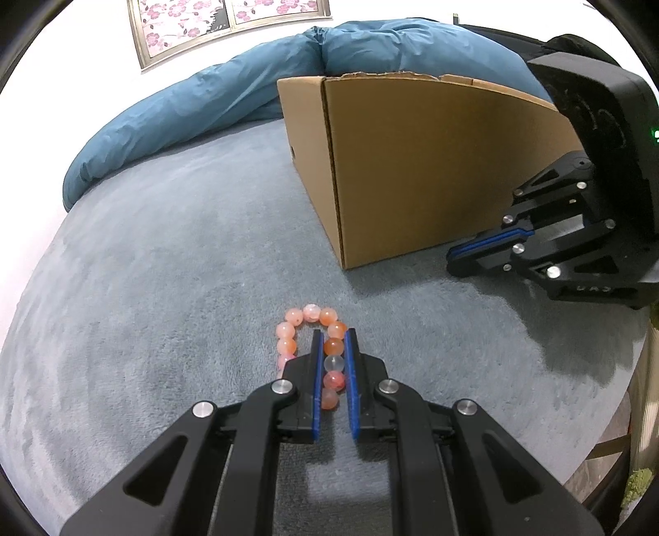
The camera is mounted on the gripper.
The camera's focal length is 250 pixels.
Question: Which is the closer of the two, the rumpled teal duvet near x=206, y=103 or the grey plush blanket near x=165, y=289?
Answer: the grey plush blanket

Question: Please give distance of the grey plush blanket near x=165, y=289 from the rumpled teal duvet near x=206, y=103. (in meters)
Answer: about 0.498 m

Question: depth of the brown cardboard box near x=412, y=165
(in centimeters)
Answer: about 11.4 cm

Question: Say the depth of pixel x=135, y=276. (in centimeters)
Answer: about 17.4 cm

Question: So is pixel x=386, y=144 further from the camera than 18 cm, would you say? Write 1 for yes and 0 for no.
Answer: 0

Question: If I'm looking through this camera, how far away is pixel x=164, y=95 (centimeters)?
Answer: about 39.2 cm

